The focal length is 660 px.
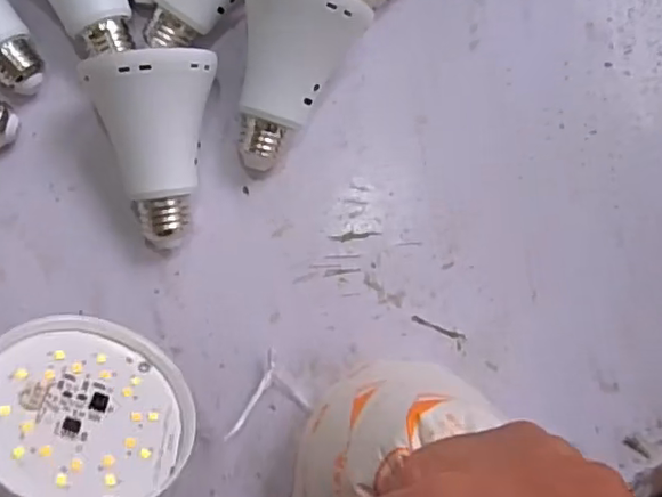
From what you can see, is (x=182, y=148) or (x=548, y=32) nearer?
(x=182, y=148)

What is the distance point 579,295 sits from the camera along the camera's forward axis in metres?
0.325

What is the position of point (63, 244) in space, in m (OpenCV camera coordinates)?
(-0.135, -0.004, 0.330)

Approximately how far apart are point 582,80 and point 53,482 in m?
0.295

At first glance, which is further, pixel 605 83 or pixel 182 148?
pixel 605 83

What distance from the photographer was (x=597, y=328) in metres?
0.323

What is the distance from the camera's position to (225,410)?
0.322 m

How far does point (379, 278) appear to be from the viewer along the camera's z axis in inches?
12.89

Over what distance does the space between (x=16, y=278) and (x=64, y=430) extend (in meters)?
0.158

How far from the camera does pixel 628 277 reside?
0.327 m

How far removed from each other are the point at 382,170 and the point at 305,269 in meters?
0.063

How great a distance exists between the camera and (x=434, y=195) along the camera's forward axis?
1.084 feet

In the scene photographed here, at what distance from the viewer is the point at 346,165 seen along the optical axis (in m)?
0.333

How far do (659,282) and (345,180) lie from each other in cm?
15.7

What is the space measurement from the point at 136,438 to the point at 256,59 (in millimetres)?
177

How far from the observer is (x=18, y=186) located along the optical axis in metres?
0.335

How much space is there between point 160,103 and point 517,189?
0.178 metres

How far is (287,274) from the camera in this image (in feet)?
1.074

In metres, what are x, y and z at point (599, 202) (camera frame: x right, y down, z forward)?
(0.132, -0.025, 0.331)

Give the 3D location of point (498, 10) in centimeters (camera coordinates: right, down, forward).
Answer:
(9.0, -12.9, 34.2)
